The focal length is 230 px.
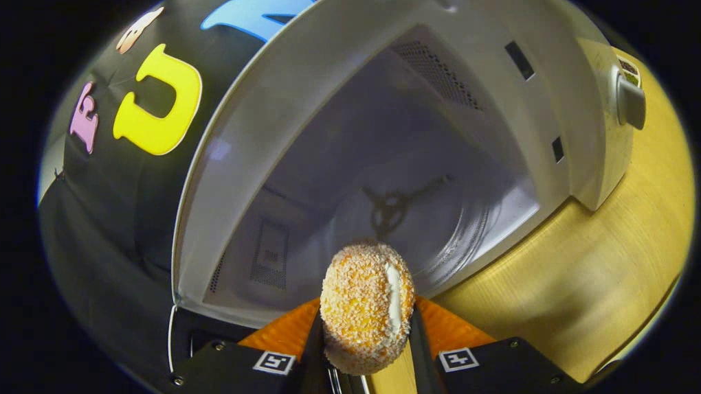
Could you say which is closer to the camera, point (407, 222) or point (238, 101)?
point (238, 101)

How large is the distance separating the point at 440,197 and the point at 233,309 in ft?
0.816

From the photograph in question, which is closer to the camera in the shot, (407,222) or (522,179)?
(522,179)

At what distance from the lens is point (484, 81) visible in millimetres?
70

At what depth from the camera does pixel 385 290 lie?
0.102 metres

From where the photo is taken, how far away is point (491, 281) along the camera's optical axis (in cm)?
16.4

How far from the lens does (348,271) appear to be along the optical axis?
0.110 metres

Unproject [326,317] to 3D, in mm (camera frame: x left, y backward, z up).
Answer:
(14, -101, -73)

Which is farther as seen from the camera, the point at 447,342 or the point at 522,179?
the point at 522,179

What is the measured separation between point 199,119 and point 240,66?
16.5 cm

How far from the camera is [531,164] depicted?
0.101 meters

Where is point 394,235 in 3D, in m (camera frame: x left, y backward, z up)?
(-0.051, -0.250, -0.051)

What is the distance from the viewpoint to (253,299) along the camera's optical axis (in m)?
0.186

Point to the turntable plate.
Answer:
[439,230]

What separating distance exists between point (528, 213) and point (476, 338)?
0.122 meters

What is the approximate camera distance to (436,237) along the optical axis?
19.9 centimetres

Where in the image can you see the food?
(368, 316)

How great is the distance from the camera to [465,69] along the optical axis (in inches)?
2.82

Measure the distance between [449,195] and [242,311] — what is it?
24.8 centimetres
